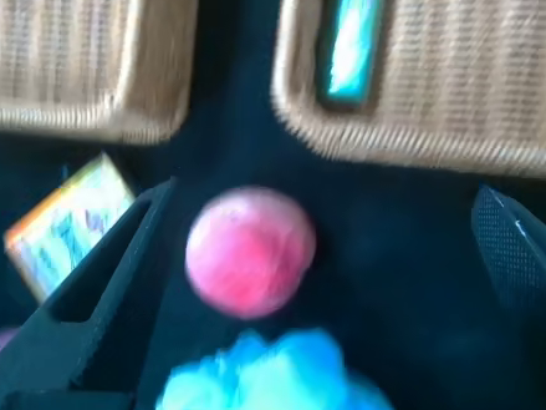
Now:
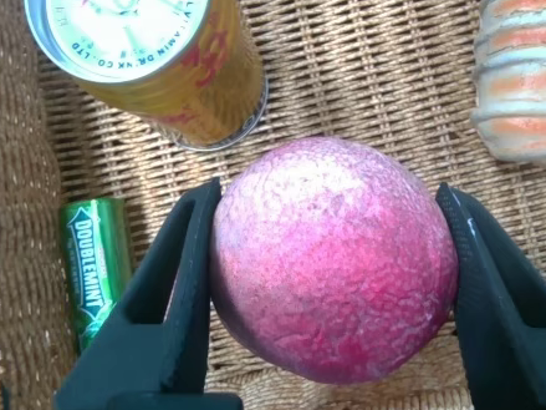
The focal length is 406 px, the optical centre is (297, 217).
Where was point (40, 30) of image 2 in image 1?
out of view
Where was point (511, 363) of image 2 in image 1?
on the gripper
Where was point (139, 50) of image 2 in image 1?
out of view
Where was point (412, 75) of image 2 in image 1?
out of view
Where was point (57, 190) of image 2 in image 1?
out of view
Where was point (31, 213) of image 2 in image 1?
out of view
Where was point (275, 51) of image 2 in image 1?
out of view
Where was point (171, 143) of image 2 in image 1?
out of view
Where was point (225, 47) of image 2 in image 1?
out of view
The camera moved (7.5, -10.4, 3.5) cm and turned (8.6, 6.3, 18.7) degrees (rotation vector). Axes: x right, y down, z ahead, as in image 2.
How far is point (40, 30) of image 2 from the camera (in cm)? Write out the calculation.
In image 1: out of view, so can't triangulate
Depth by eye ≈ 12.4 cm
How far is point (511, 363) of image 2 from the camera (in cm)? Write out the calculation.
In image 1: it moves with the camera, so can't triangulate
Depth by eye ≈ 8.1 cm
